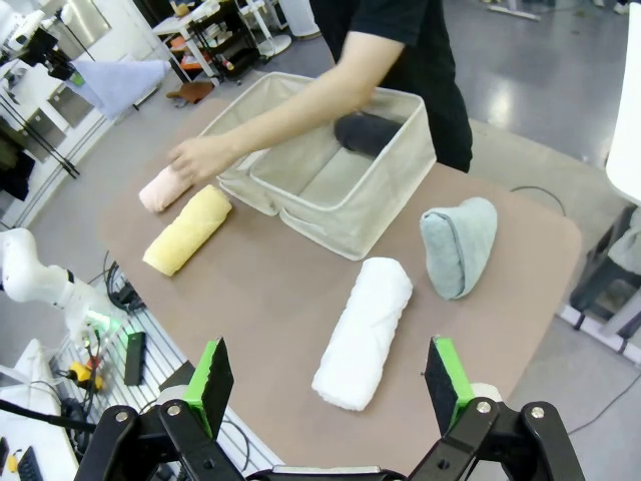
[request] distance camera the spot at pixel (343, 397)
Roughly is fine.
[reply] 45 cm.
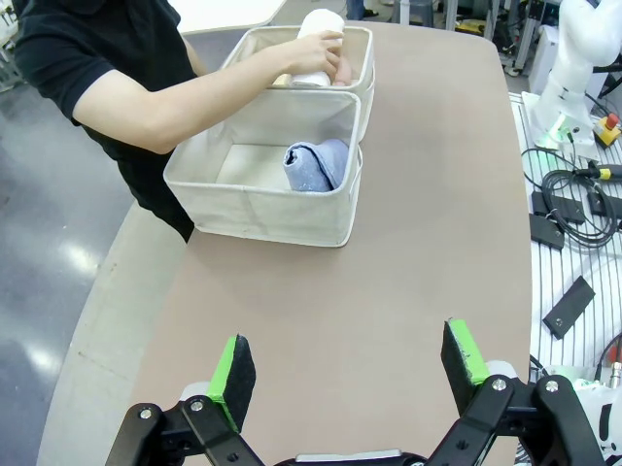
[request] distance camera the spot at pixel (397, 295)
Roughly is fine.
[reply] 52 cm.
